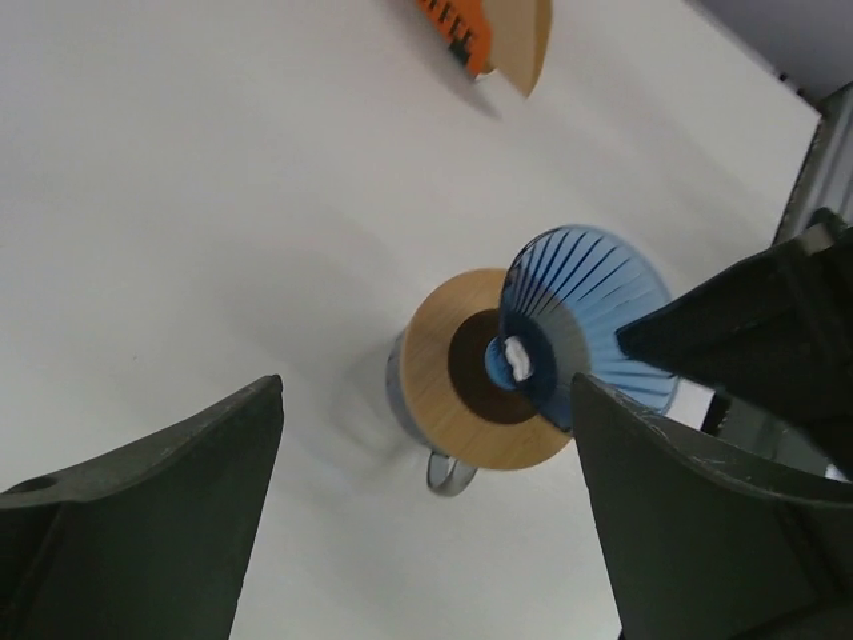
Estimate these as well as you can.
Right now, the dripper at (588,287) is 142mm from the gripper tips.
